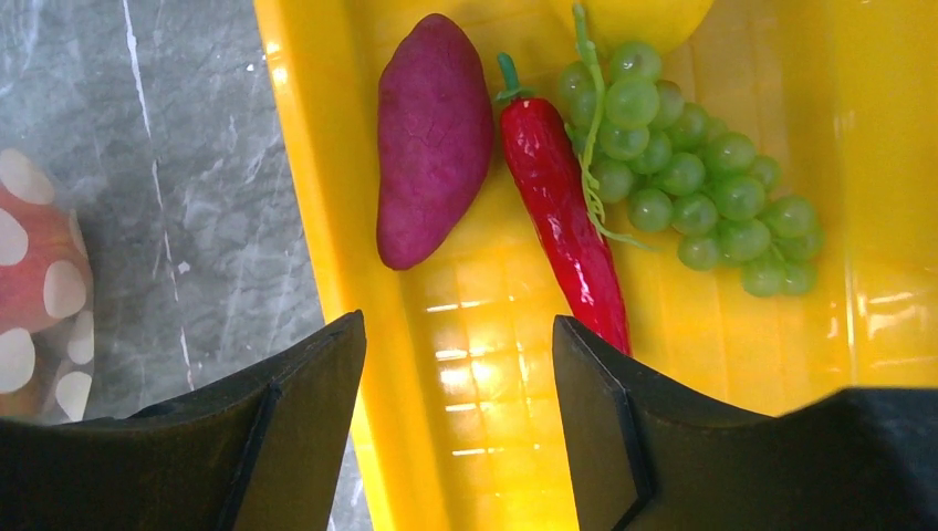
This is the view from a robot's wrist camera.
Left of the end effector or right of it, where's the grapes @ (687, 166)?
right
Left of the end effector or right of it, where's the sweet potato @ (430, 138)?
left
How far must the jaws travel forward to reach the level of the sweet potato @ (430, 138)? Report lengths in meters. Round it.
0.09 m
distance camera the grapes @ (687, 166)
Report lengths in meters. Round it.
0.19 m
